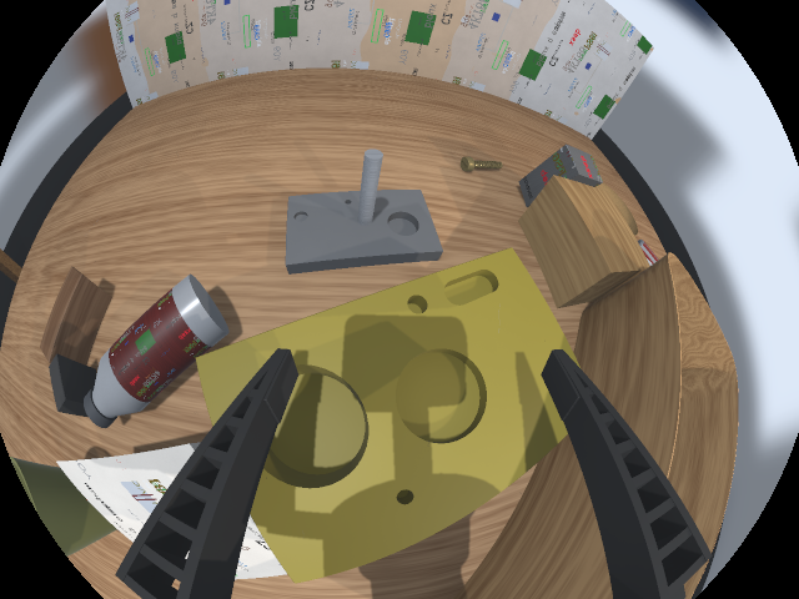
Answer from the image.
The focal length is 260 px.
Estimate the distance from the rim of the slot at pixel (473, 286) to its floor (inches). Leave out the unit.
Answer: 0.3
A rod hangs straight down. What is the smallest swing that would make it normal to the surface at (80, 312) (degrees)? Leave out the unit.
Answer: 90
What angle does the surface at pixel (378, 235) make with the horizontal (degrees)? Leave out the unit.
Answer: 0
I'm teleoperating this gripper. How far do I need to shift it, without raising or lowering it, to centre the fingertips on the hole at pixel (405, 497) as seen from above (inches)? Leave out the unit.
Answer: 2.1
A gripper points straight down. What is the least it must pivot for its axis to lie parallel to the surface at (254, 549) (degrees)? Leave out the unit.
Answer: 53
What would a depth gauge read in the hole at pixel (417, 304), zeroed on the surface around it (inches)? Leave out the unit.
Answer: 0.4
